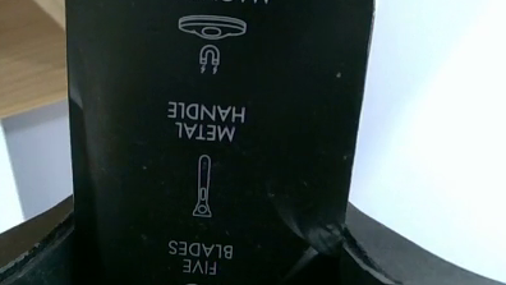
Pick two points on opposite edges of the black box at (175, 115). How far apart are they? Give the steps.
Real size: about 5.2 cm
Opposite edges: (70, 115), (358, 115)
Apparent size = 358 - 70 = 288 px
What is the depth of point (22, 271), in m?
0.077
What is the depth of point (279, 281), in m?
0.096
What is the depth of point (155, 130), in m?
0.090
